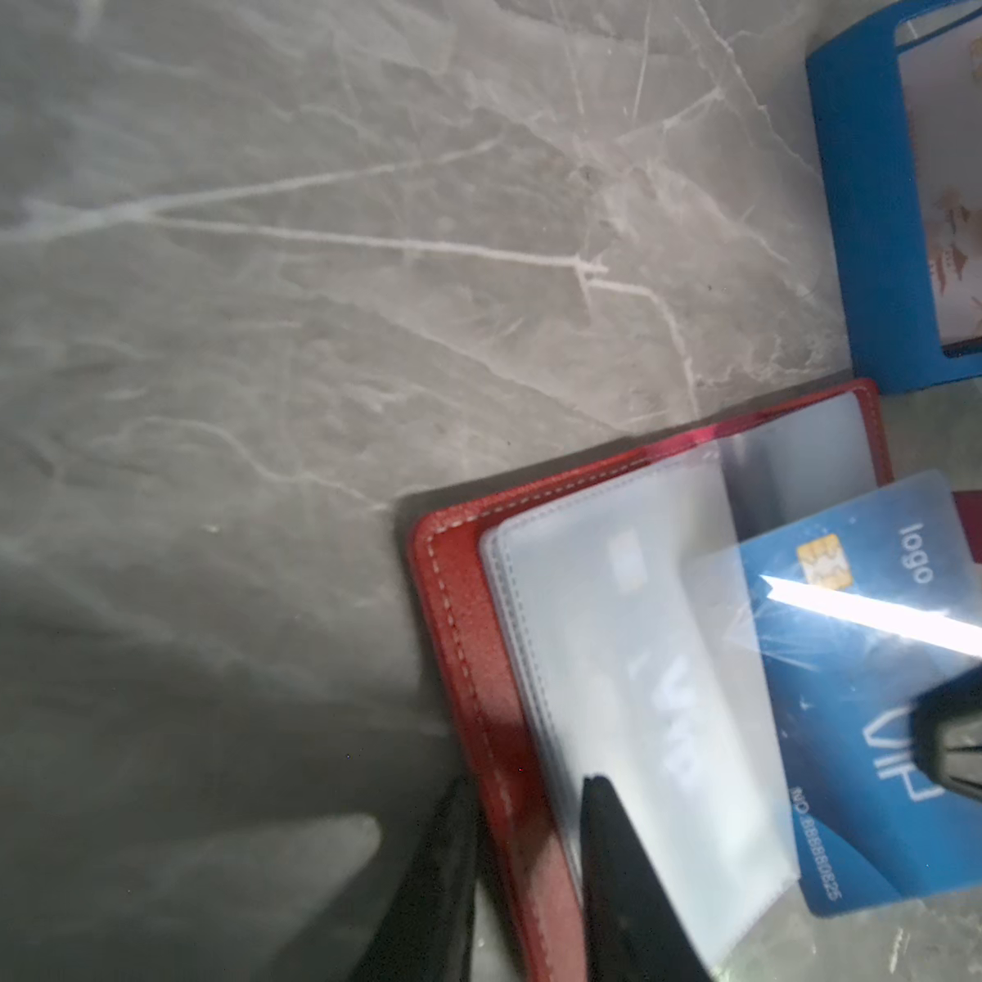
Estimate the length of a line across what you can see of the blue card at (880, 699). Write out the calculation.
Real size ≈ 8.3 cm
Endpoints: (820, 512), (942, 892)
Apparent size = sqrt((942 - 820)^2 + (892 - 512)^2) = 399 px
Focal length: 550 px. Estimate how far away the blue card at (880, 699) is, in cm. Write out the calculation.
Distance = focal length * real size / apparent size = 550 * 8.3 / 399 = 11.4 cm
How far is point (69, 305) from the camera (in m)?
0.074
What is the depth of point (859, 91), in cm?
17.2
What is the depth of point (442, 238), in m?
0.104
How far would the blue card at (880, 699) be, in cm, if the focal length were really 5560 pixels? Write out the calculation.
Distance = focal length * real size / apparent size = 5560 * 8.3 / 399 = 115.7 cm
